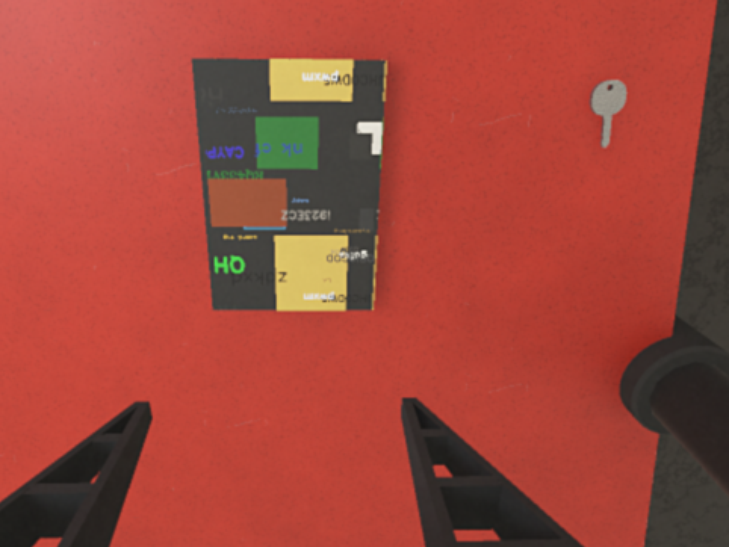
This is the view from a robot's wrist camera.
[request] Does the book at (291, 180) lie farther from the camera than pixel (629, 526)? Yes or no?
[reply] no
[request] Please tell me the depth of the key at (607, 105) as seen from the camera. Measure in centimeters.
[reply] 33.7 centimeters
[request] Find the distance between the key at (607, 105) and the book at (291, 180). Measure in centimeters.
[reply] 22.0 centimeters
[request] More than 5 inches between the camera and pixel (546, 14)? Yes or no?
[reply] yes
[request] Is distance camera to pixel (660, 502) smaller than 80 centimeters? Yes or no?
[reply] no
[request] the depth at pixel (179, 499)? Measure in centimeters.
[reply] 45.5 centimeters
